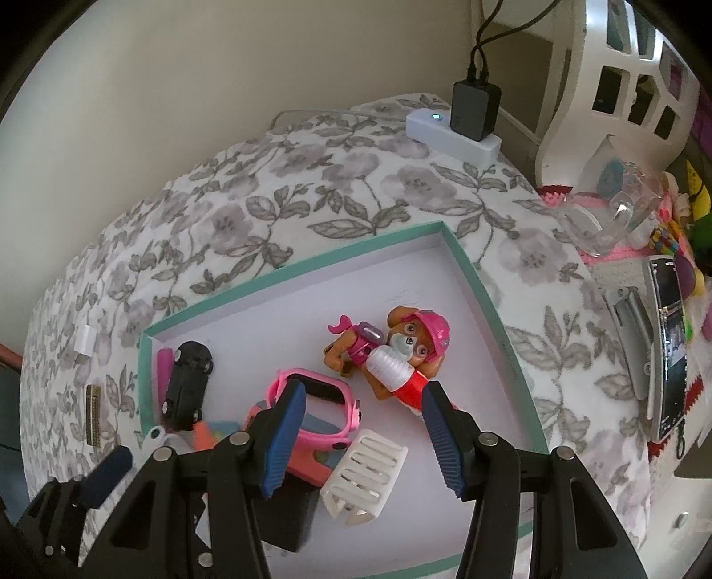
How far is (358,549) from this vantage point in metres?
0.140

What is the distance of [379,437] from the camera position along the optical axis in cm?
14.4

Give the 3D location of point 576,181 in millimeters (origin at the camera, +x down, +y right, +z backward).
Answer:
(-163, 265, -229)

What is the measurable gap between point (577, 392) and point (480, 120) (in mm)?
274

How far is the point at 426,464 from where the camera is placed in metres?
0.160

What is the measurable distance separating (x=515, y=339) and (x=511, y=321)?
0.015m

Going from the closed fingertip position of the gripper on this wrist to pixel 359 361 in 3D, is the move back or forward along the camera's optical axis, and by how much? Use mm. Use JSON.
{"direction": "forward", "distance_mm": 40}

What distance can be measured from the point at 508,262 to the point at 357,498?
0.700 ft

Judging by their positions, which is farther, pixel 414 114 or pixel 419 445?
pixel 414 114

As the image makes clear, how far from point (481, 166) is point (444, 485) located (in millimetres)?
314

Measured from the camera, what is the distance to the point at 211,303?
21.0cm

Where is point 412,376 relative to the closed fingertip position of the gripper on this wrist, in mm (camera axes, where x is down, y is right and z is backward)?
(-1, 28, -22)

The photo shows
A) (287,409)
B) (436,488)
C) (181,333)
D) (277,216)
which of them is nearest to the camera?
(287,409)

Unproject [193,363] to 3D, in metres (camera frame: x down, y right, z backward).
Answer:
(0.041, -0.137, -0.193)

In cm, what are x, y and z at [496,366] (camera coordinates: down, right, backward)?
(3.8, 9.7, -17.7)

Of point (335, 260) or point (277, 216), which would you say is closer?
point (335, 260)

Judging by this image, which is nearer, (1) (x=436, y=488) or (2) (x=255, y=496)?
(2) (x=255, y=496)

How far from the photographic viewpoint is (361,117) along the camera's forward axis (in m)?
0.335

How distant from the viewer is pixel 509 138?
0.320 metres

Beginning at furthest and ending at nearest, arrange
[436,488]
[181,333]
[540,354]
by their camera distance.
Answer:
[181,333]
[540,354]
[436,488]

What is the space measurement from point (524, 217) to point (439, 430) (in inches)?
9.53

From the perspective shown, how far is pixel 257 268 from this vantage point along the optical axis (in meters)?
0.245

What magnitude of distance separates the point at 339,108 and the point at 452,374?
455mm

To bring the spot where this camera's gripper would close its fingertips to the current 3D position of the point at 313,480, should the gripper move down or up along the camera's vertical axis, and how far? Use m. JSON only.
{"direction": "down", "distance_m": 0.068}

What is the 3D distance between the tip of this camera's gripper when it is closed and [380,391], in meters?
0.038

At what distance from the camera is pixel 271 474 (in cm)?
6.6

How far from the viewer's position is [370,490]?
0.379ft
